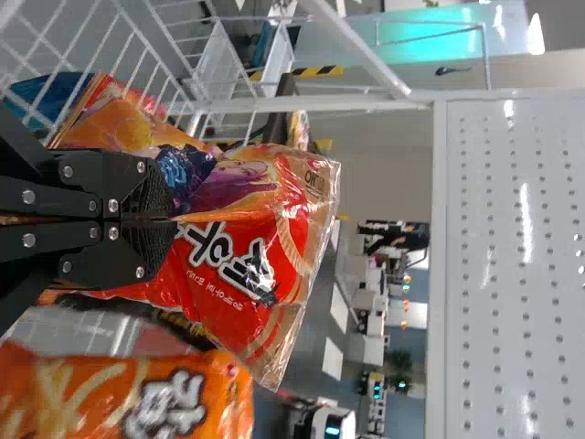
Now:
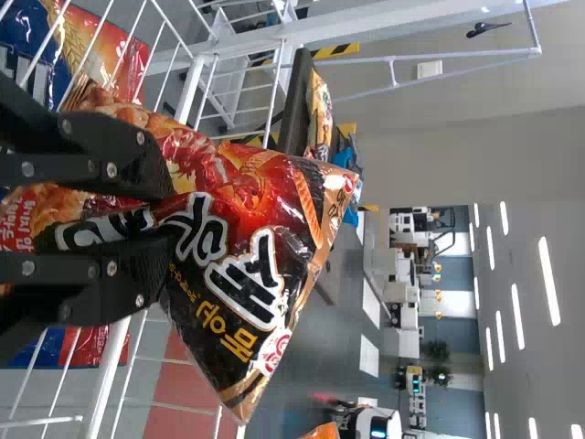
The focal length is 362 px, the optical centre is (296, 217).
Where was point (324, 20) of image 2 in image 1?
[281, 99]
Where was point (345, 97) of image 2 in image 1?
[326, 115]
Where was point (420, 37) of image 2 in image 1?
[397, 69]
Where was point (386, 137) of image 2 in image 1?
[358, 156]
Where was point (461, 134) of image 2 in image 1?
[423, 160]
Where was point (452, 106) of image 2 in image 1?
[417, 134]
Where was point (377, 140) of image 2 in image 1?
[350, 157]
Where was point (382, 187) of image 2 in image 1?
[353, 199]
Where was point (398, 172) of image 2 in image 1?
[368, 187]
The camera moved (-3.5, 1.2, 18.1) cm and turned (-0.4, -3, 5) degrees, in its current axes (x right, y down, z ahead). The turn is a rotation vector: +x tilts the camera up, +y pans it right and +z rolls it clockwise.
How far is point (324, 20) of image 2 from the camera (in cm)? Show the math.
Same point in image 1: (281, 99)
Lens distortion: small
With the camera's turn undone = (281, 99) rotated by (0.4, 3, -5) degrees = (290, 97)
Shift in y = 97 - 20 = 77 px
Pixels from centre = 97 - 217 = -120 px
Depth = (focal length * move down - pixels from centre * move ahead) / shift = (362 * 1.2 - (-120) * 18.1) / 77 = (434.4 - (-2172)) / 77 = 2606.4 / 77 = 33.8 cm
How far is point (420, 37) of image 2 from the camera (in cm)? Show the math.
Same point in image 1: (397, 69)
Lens distortion: small
With the camera's turn undone = (397, 69) rotated by (0.4, 3, -5) degrees = (404, 55)
Shift in y = 55 - 37 = 18 px
Pixels from centre = 55 - 217 = -162 px
Depth = (focal length * move down - pixels from centre * move ahead) / shift = (362 * 1.2 - (-162) * 18.1) / 18 = (434.4 - (-2932.2)) / 18 = 3366.6 / 18 = 187.0 cm
